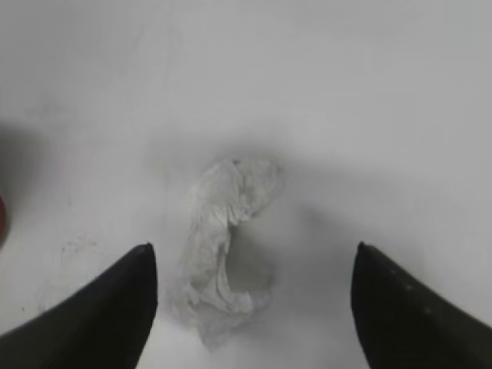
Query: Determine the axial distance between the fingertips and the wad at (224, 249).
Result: Approx. 0.094 metres.
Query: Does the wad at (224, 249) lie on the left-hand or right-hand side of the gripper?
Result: Left.
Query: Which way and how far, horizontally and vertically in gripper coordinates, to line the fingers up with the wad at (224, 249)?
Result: Left: 0.016 metres, down: 0.052 metres.
